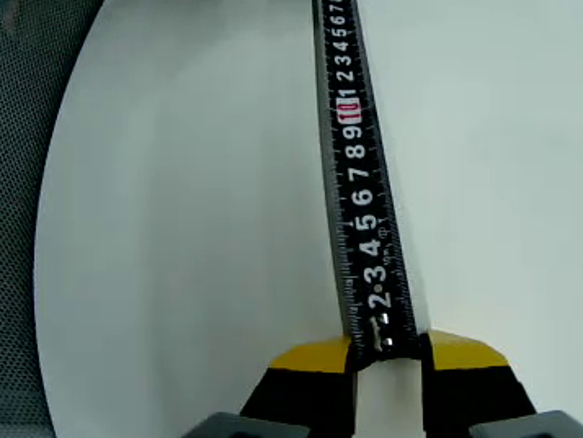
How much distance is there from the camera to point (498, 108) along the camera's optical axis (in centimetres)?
13.9

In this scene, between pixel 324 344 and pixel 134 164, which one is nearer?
pixel 324 344

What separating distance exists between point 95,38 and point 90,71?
0.040 meters

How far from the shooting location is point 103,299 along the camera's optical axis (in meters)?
0.166

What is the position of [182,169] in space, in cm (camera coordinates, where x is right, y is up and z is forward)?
(-5.7, 2.4, 17.1)

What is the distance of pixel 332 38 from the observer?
150mm

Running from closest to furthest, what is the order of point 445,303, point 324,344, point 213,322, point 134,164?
point 324,344
point 445,303
point 213,322
point 134,164

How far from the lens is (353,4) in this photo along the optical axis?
0.159 metres

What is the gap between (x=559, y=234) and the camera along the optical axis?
119 millimetres

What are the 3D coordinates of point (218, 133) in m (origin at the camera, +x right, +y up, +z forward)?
(-0.039, 0.042, 0.170)

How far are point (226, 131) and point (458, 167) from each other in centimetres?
11.3

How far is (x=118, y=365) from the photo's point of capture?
0.156 m

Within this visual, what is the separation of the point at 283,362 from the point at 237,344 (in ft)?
0.185

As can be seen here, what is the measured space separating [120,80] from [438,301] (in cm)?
22.8

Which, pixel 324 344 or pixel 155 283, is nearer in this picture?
pixel 324 344

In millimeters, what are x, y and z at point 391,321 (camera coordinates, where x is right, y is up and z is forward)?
(33, -36, 114)

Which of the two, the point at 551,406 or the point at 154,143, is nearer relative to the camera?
the point at 551,406

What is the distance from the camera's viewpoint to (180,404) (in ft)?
0.472

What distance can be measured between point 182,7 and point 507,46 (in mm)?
218

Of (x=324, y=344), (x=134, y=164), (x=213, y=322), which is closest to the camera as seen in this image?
(x=324, y=344)

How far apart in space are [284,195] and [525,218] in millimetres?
107

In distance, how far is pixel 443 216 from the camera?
13.5 centimetres

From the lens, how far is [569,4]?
0.141 metres
